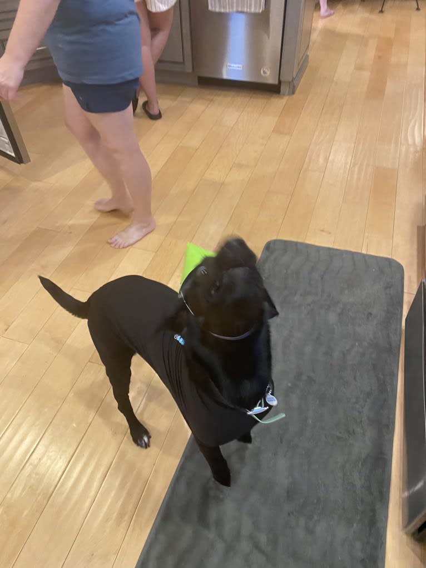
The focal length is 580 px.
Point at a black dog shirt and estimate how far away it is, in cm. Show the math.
Pixel: (162, 349)
Edge pixels: (100, 288), (232, 439)
Apparent span = √((232 − 100)² + (439 − 288)²) = 201 px
Real span ≈ 54.9 cm
Depth = focal length × real span ÷ apparent span = 580 × 54.9 ÷ 201 = 158.4 cm
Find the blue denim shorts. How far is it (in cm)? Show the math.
Pixel: (104, 95)
Edge pixels: (74, 96), (135, 94)
Apparent span = √((135 − 74)² + (96 − 94)²) = 61 px
Real span ≈ 22.3 cm
Depth = focal length × real span ÷ apparent span = 580 × 22.3 ÷ 61 = 212.0 cm
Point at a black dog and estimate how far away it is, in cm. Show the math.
Pixel: (189, 346)
Edge pixels: (40, 277), (268, 410)
Apparent span = √((268 − 40)² + (410 − 277)²) = 264 px
Real span ≈ 66.3 cm
Depth = focal length × real span ÷ apparent span = 580 × 66.3 ÷ 264 = 145.7 cm
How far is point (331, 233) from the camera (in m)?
2.657
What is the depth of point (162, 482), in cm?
185.3
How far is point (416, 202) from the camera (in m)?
2.815
